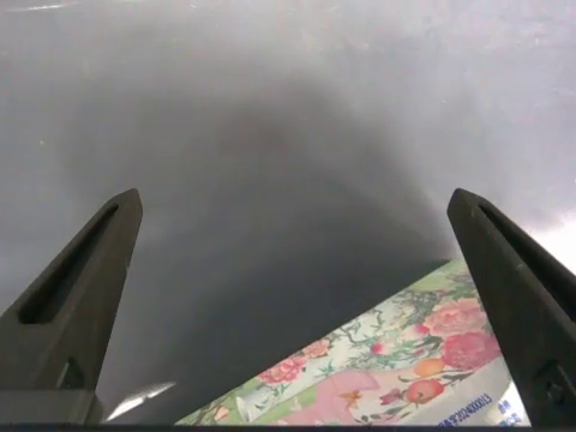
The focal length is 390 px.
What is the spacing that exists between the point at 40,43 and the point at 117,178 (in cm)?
5.9

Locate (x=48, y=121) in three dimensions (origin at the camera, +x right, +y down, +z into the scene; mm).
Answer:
(-88, -35, 142)

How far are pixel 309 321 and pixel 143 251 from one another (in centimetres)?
7.5

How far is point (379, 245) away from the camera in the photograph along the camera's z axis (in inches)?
7.41

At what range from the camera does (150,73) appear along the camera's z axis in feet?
0.50

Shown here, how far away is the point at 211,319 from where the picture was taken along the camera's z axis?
0.514 feet

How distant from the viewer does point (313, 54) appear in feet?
0.54

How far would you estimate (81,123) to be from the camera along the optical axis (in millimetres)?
144

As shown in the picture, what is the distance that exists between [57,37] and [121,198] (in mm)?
79

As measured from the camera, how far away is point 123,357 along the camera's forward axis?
0.495ft

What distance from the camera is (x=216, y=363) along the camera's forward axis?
15.7cm

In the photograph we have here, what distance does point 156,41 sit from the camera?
153mm

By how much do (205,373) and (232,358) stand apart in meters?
0.01

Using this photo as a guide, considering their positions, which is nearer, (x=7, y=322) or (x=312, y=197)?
(x=7, y=322)

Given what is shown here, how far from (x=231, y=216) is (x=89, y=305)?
7.7 centimetres

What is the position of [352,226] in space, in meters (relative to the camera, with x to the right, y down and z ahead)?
(0.029, 0.005, 0.182)

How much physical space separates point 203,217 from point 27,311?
0.08m

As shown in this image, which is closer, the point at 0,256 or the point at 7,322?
the point at 7,322

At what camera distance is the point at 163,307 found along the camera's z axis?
153mm

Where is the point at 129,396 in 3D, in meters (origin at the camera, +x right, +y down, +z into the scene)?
(-0.063, 0.072, 0.153)
